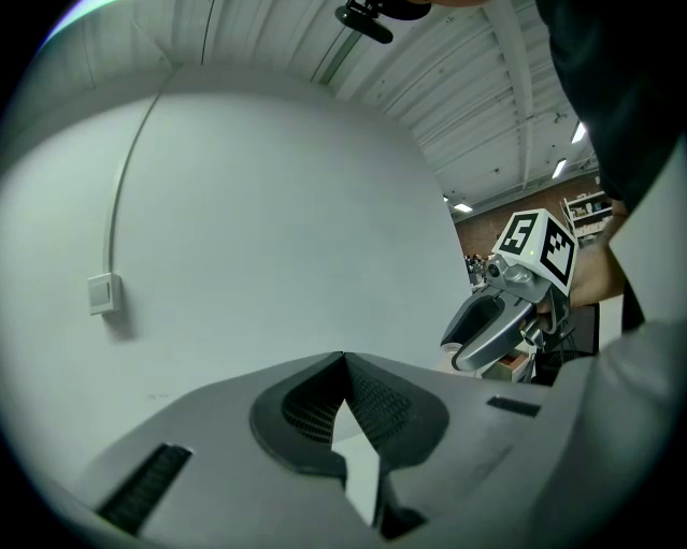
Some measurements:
Q: Is it the case that pixel column 473, row 224 is closer to the camera than pixel column 276, row 264?
A. Yes
B. No
A: B
Q: Identify whichever of pixel column 321, row 302 and pixel column 361, row 207 lies farther from the camera.
A. pixel column 321, row 302
B. pixel column 361, row 207
A: B
Q: Find out if pixel column 449, row 192 is farther than 73 inches from the camera
A. No
B. Yes
A: B
Q: Taking 70 inches as the threshold, is pixel column 366, row 167 beyond it from the camera?
A. No
B. Yes
A: A
